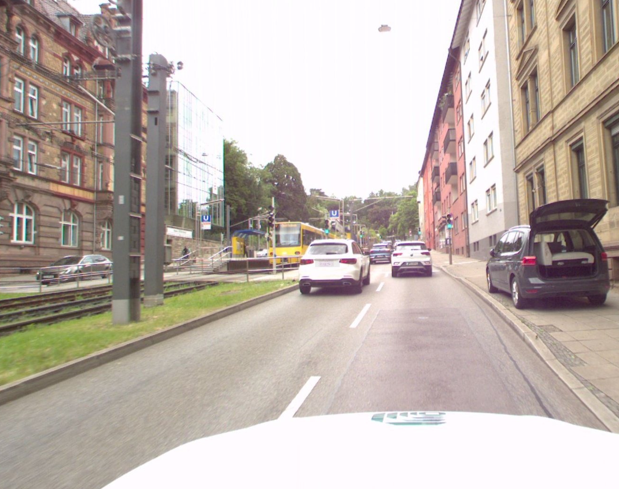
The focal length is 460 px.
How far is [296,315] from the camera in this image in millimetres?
10328

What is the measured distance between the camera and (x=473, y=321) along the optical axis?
325 inches

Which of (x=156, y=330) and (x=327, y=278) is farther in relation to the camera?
(x=327, y=278)

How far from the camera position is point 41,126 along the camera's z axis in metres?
13.1

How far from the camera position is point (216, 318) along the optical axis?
9788 millimetres

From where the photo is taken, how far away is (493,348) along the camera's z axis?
6.28 metres

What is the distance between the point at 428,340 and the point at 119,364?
4.26 metres

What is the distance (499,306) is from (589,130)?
227 inches

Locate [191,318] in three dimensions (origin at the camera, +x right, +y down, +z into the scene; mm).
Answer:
(-2087, 1380, 9317)

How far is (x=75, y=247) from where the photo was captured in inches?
1506

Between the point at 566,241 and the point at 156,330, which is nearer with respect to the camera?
the point at 156,330

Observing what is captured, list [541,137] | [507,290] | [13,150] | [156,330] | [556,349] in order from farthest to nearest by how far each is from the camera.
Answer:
[13,150] > [541,137] > [507,290] > [156,330] > [556,349]

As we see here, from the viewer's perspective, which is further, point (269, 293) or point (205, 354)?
point (269, 293)

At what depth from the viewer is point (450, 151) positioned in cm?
3840

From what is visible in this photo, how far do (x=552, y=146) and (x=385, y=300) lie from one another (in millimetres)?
7479

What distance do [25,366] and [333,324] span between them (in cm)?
450

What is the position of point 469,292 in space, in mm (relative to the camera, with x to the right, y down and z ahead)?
(4750, 1403, 12807)

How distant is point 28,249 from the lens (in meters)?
33.7

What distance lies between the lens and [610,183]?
1005cm

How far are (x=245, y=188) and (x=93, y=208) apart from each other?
3082cm

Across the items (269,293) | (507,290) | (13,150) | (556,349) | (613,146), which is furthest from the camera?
(13,150)

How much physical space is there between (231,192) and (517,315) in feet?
208

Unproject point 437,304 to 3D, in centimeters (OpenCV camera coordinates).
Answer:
(318, 144, 1075)
